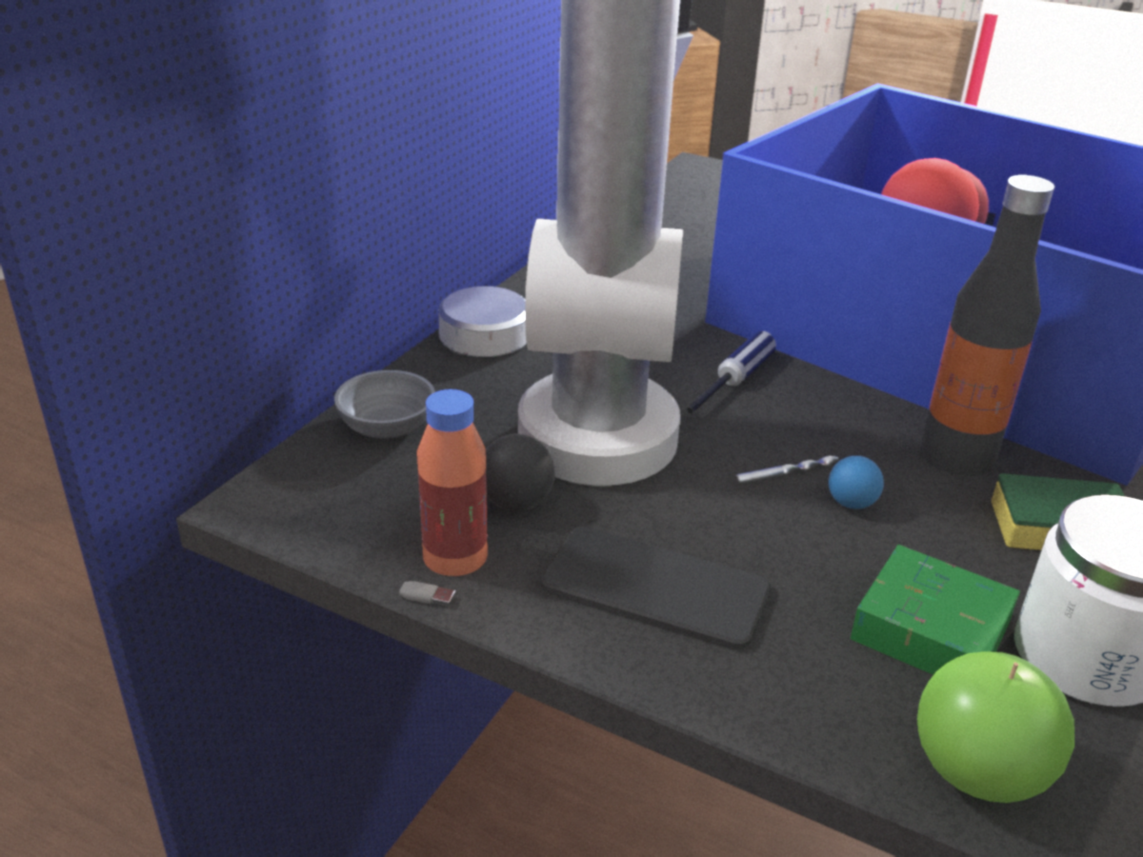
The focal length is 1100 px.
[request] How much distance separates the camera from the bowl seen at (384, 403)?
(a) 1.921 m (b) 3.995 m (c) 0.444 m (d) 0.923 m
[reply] (d)
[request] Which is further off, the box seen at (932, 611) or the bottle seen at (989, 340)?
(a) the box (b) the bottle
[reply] (b)
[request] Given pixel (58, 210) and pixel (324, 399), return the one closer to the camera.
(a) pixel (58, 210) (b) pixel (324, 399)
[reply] (a)
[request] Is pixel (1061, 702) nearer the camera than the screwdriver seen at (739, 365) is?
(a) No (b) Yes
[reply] (b)
